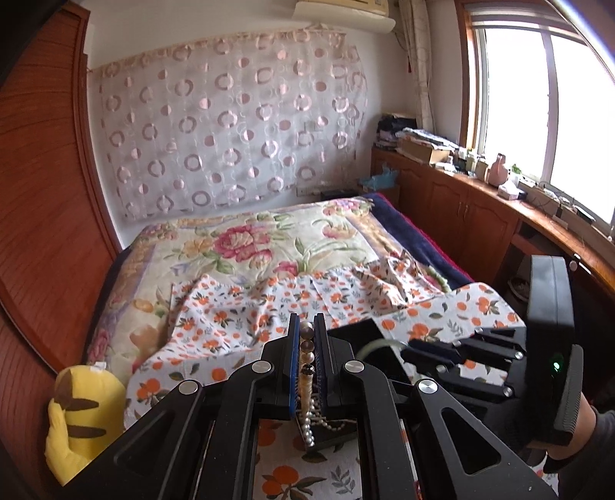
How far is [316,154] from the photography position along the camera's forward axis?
1.91m

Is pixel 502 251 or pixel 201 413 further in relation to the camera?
pixel 502 251

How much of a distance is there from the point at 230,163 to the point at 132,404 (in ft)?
6.12

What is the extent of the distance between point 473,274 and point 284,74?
2.01m

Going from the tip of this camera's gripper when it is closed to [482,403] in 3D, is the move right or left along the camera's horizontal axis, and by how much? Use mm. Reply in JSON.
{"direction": "right", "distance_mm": 119}

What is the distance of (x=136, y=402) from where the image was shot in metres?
0.22

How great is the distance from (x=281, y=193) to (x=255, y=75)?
1082 millimetres

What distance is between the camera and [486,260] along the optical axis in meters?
1.14

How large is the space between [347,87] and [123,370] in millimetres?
2295

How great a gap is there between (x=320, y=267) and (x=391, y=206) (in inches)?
27.18

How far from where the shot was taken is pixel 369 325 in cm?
28.1

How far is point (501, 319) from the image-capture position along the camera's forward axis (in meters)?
0.32

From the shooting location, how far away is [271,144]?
1766 millimetres

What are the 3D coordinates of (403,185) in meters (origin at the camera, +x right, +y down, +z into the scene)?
(0.793, -0.630, 1.759)

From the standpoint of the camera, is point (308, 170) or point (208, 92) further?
point (308, 170)

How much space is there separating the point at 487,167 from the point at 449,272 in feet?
3.24

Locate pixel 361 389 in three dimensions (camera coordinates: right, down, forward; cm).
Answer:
(1.7, 4.0, 6.5)

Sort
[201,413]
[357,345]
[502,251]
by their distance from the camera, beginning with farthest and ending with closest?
[502,251]
[357,345]
[201,413]

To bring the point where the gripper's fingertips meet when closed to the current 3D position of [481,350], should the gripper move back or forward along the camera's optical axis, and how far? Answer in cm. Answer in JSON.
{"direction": "forward", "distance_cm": 1.9}

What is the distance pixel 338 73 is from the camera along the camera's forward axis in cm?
151.3

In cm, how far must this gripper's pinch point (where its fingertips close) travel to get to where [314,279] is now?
71.4

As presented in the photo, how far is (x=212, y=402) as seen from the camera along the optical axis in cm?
6.2

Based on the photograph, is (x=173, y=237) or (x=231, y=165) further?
(x=231, y=165)

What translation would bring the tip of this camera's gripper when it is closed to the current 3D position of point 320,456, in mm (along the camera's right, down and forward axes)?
(15, 179, 64)

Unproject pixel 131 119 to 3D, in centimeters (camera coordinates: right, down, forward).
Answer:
(-138.5, -112.3, 121.4)

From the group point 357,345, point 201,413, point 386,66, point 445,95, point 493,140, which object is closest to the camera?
point 201,413

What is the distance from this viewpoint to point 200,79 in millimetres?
1259
